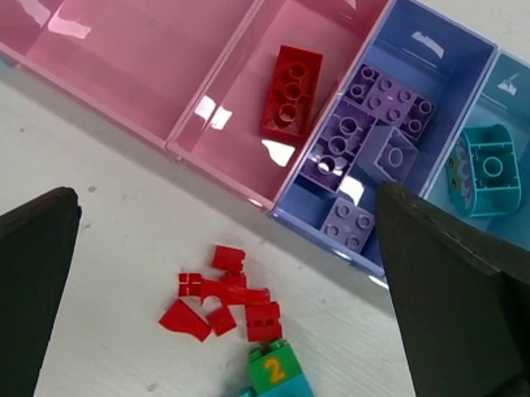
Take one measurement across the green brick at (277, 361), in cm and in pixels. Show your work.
True span ≈ 3.0 cm
Opposite edges: (250, 376), (293, 354)
Apparent span = √((293 − 250)² + (376 − 354)²) = 48 px
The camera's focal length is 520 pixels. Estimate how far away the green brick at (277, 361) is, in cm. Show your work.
Distance = focal length × true span ÷ apparent span = 520 × 3.0 ÷ 48 = 32.5 cm
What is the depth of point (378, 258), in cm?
32.4
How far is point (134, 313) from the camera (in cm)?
35.9
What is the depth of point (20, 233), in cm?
11.0
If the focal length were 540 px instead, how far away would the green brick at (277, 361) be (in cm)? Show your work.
Distance = focal length × true span ÷ apparent span = 540 × 3.0 ÷ 48 = 33.8 cm
